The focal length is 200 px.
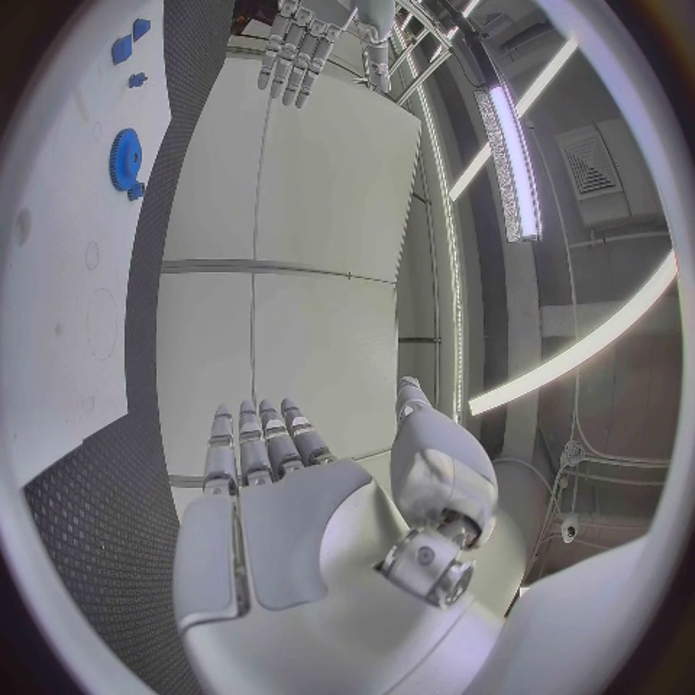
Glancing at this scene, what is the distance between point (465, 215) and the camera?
5.082ft

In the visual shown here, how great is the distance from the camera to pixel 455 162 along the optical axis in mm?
1456

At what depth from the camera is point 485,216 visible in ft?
4.64

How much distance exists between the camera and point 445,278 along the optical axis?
1782 mm

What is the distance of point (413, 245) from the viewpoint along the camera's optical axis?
1997 millimetres

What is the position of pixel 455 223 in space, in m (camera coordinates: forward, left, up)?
(1.534, -1.087, 0.944)

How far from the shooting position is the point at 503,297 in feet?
4.58

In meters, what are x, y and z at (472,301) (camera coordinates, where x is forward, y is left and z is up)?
(1.588, -1.247, 0.344)

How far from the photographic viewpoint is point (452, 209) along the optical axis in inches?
59.51

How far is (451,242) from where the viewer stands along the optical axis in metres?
1.58

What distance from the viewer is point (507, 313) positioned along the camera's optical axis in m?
1.38

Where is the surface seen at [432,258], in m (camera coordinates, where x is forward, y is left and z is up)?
(1.850, -0.958, 0.750)

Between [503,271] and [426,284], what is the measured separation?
0.81m
